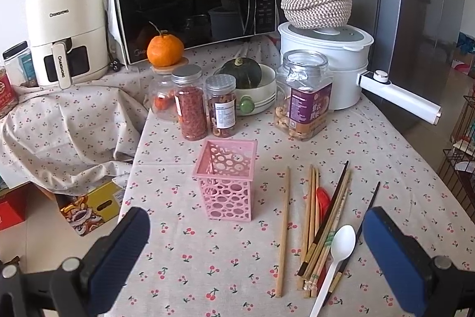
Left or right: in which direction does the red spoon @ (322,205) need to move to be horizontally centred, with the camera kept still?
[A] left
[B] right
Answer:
[A]
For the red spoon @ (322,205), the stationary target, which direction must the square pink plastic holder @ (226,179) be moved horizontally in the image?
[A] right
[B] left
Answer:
[A]
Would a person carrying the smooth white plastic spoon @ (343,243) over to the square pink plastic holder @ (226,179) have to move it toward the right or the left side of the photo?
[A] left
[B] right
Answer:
[A]
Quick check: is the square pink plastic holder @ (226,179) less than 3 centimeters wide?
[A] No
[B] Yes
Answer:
[A]
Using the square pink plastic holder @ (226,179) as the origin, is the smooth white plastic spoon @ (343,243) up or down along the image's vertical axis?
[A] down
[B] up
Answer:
[A]
